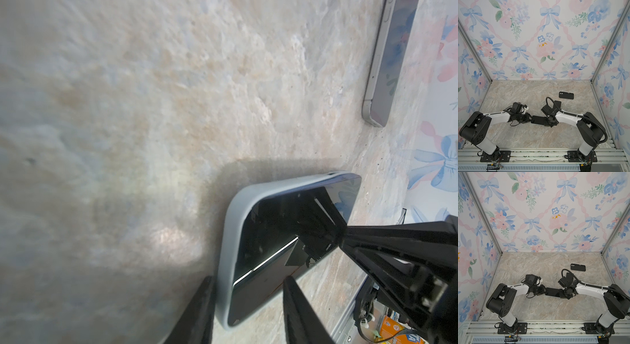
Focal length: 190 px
1. Tell me the along-axis distance from the gripper's tips to the phone case at pixel [226, 239]. Reply in plain English.
0.005 metres ahead.
2. Could you work out how far sideways the hand needs to shift to line up with the phone case at pixel [226, 239]? Reply in plain English.
Something like 0.009 metres to the left.
3. how far up or down should you move the gripper, in its own frame, to line up on the phone case at pixel [226, 239]? Reply in plain English.
Roughly 0.024 metres up.
